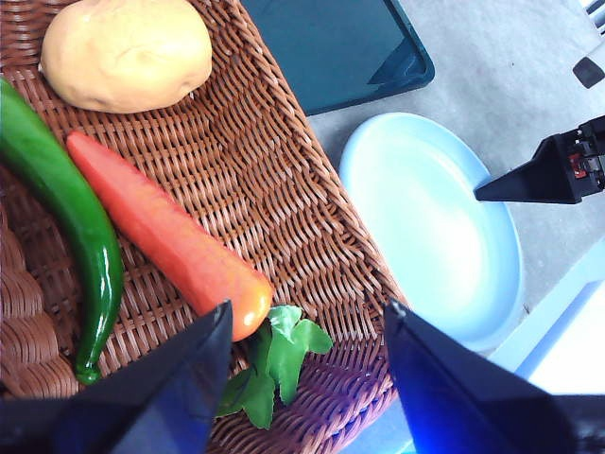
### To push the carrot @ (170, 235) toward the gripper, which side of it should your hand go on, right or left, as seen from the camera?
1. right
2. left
2

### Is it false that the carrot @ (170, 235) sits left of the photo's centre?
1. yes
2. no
2

